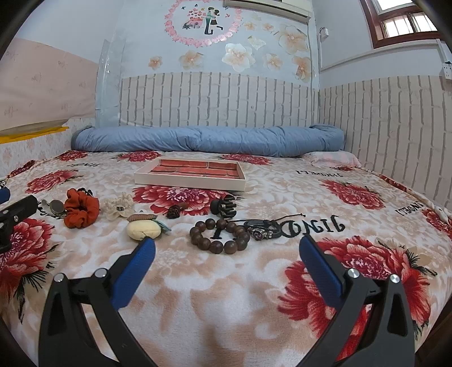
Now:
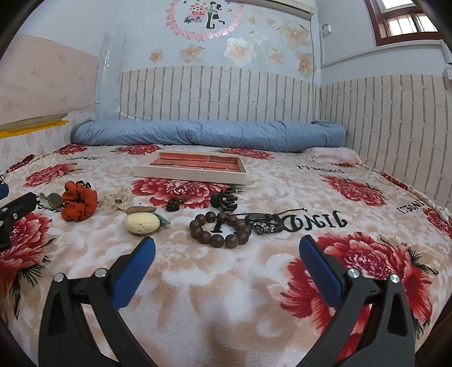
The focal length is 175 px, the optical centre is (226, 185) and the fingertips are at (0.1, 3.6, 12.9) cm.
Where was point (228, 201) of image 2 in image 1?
[228, 208]
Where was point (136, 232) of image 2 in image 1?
[138, 239]
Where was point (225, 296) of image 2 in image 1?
[224, 300]
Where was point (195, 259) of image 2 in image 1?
[196, 265]
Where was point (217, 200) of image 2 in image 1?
[217, 207]
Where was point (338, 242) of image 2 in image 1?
[335, 246]
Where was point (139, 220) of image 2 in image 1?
[141, 228]
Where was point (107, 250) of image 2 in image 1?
[110, 256]
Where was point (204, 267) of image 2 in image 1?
[204, 273]
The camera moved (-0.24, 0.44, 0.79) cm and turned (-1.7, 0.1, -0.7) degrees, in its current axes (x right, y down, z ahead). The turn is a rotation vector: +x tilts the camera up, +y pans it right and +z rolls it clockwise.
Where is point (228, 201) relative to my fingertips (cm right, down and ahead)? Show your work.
Same point in image 1: (228, 208)
Lens distortion: small
With the camera's turn undone = (228, 208) rotated by (1.7, -0.1, 0.7) degrees = (227, 203)
Disparity in y = 203 - 201 = 2 px, too small to triangulate
Depth ≈ 32.6 cm
Right of the camera = (x - centre x) × depth / focal length = (228 - 226) × 32.6 / 175 = 0.4 cm
Down from the camera = (y - centre y) × depth / focal length = (201 - 185) × 32.6 / 175 = 3.0 cm
Offset = (right, down, depth) - fingertips = (0.4, 3.0, 32.6) - (0.1, 3.6, 12.9) = (0.3, -0.6, 19.7) cm
Between the fingers? no
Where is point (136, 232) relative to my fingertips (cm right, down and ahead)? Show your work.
Same point in image 1: (138, 239)
Lens distortion: too large to triangulate
Depth ≈ 22.1 cm
Right of the camera ≈ -12.9 cm
Down from the camera ≈ 6.8 cm
Offset = (right, down, depth) - fingertips = (-12.9, 6.8, 22.1) - (0.1, 3.6, 12.9) = (-13.0, 3.2, 9.2) cm
Between the fingers? no
